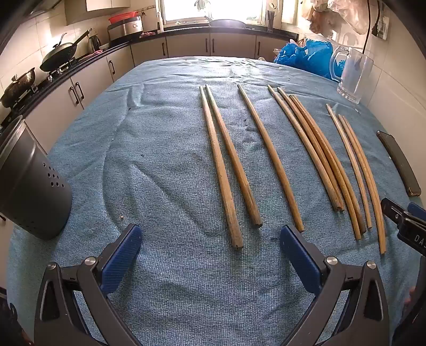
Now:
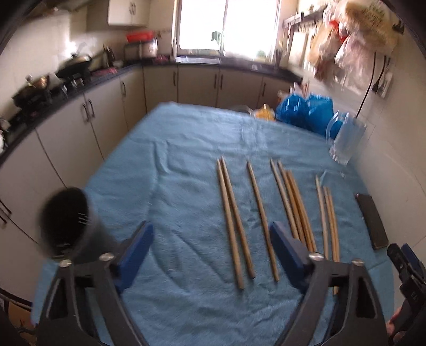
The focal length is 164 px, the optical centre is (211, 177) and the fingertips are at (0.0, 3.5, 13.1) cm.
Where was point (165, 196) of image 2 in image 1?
[131, 127]
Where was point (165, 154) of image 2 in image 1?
[139, 93]
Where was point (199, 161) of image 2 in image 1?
[178, 92]
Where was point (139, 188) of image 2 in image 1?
[104, 128]
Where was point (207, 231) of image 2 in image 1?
[180, 157]
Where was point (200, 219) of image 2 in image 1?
[172, 144]
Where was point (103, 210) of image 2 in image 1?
[64, 159]
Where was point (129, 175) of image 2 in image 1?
[97, 119]
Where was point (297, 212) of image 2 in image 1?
[313, 136]
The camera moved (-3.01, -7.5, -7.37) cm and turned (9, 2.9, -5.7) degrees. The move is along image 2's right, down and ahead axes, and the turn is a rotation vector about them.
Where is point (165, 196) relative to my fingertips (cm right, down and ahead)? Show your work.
In image 1: (131, 127)
Lens distortion: too large to triangulate
Depth ≈ 26.0 cm
Right of the camera ≈ -7.6 cm
Down from the camera ≈ 3.1 cm
From the fingertips = (right, down, depth) - fingertips = (-7.6, 3.1, 26.0) - (0.0, 3.5, 13.1) = (-7.6, -0.4, 12.9) cm
If I closed now, would that point be between the fingertips? no
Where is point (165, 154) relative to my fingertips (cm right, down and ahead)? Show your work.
In image 1: (139, 93)
Lens distortion: too large to triangulate
Depth ≈ 33.5 cm
Right of the camera ≈ -9.9 cm
Down from the camera ≈ -5.0 cm
From the fingertips = (right, down, depth) - fingertips = (-9.9, -5.0, 33.5) - (0.0, 3.5, 13.1) = (-9.9, -8.5, 20.4) cm
If I closed now, would that point be between the fingertips? no
